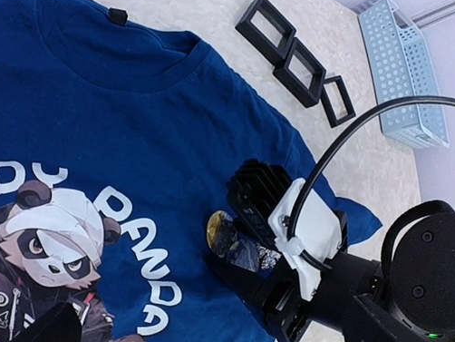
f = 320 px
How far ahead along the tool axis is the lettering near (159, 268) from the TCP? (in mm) 127
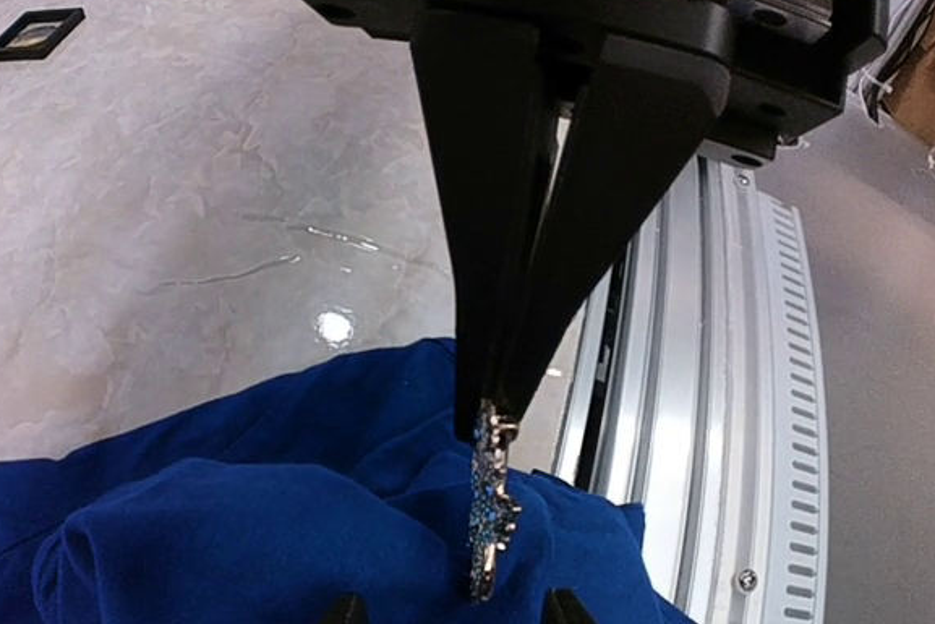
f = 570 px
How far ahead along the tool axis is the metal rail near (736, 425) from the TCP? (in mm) 146
